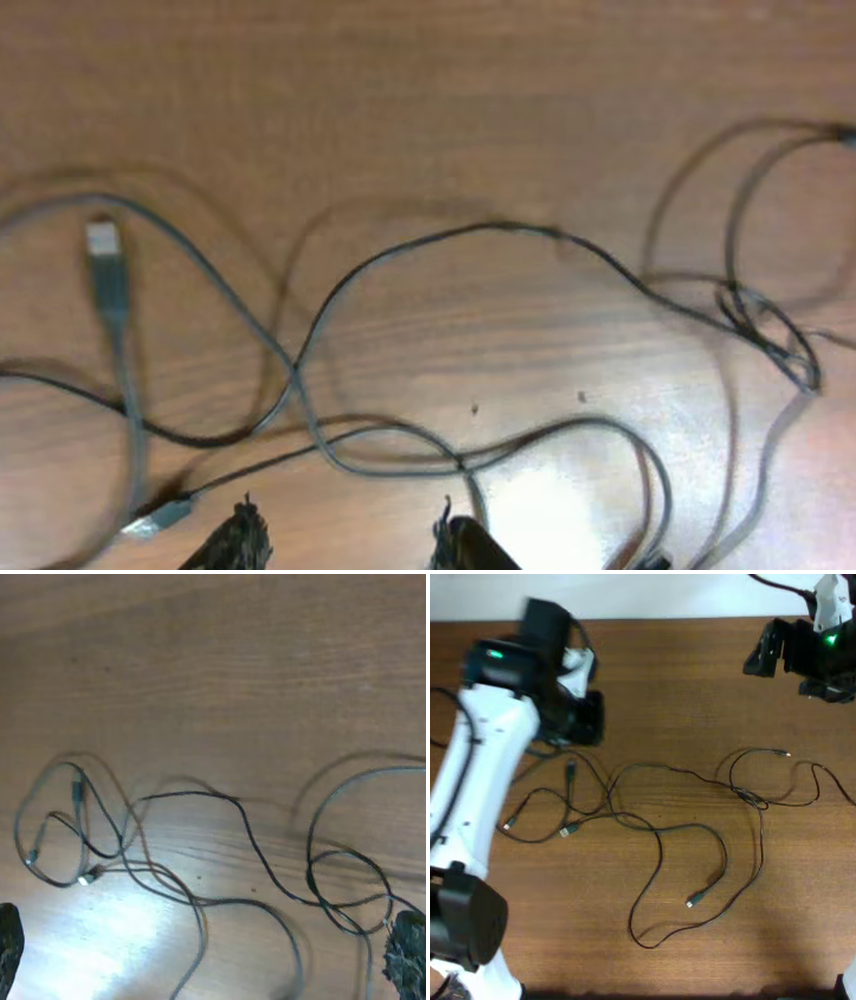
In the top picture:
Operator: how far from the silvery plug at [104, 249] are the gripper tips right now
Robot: ~20.8 centimeters
